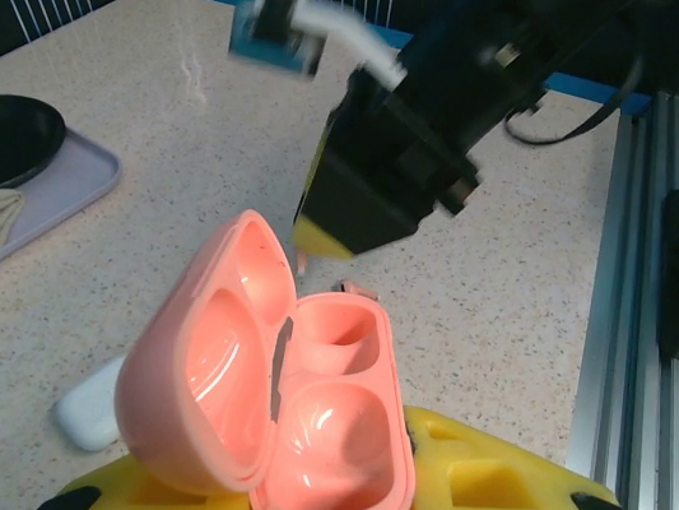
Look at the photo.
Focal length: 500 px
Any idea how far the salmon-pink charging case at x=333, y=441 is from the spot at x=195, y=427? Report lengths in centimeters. 2.6 centimeters.
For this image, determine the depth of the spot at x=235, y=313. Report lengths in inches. 2.9 inches.
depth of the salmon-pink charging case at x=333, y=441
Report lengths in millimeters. 71 millimeters.
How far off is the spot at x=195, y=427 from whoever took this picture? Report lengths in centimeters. 5.1 centimeters.
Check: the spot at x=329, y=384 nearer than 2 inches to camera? Nope.
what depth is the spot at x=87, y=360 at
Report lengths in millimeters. 332 millimeters.
